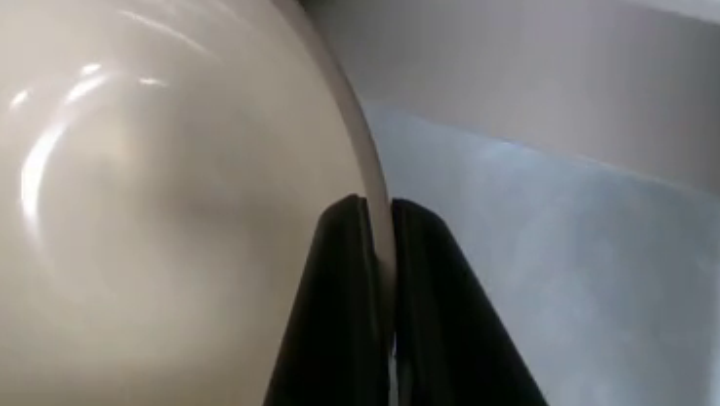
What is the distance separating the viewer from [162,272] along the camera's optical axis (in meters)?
0.172

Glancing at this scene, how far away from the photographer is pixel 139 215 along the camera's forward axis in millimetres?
172

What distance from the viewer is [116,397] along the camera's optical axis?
0.165 m

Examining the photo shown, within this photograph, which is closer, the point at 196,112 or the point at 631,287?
the point at 196,112

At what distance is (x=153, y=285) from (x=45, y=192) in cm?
3.9

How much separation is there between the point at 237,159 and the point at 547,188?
17.89 inches

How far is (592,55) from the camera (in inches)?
17.80

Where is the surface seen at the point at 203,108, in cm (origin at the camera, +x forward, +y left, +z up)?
(16.3, 4.0, 2.4)

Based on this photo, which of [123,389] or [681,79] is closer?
[123,389]

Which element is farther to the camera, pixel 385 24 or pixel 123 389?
pixel 385 24

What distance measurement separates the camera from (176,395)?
16.5 cm

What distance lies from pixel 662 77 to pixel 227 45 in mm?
382

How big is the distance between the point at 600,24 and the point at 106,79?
0.377 m

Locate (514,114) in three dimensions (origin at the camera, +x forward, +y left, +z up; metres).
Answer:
(0.458, -0.108, 0.062)

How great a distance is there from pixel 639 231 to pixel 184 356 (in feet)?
1.616

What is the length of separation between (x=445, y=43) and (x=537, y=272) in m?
0.234

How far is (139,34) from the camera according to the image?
6.28 inches

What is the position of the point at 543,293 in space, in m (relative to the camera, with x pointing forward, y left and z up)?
(0.581, -0.166, -0.083)

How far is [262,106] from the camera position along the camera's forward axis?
0.154 metres

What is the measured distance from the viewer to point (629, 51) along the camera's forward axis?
0.449m

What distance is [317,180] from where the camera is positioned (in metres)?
0.148
